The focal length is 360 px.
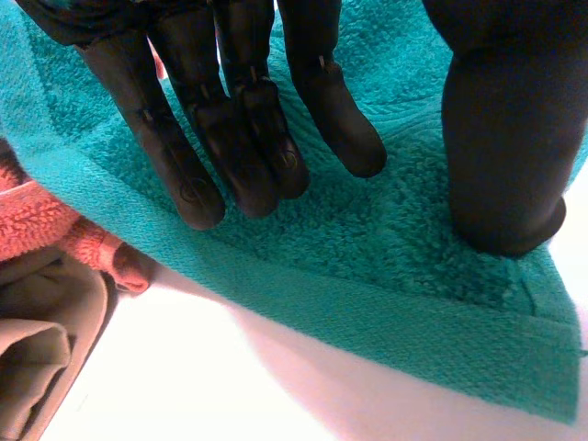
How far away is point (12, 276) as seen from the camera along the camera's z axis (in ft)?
0.64

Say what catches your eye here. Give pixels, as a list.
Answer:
- teal towel [386,239]

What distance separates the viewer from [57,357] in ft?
0.51

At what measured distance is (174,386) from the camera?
134 mm

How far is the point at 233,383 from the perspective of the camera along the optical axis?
0.13 meters

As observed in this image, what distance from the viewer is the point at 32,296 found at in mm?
198

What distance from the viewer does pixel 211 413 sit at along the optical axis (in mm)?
126

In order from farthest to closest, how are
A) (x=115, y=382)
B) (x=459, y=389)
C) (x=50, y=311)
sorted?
(x=50, y=311)
(x=115, y=382)
(x=459, y=389)

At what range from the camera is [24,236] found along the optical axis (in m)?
0.14

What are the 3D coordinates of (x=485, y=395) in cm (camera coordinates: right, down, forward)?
(5.8, 5.2, 10.8)

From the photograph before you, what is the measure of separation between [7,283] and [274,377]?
0.17m

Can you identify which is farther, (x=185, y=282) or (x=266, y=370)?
(x=185, y=282)

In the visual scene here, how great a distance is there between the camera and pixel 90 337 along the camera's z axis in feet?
0.52

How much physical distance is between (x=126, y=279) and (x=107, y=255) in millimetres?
15

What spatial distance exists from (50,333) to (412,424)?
14.8 centimetres

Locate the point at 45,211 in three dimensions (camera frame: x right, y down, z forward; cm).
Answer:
(-9.9, -0.5, 14.1)

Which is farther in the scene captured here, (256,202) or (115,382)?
(115,382)
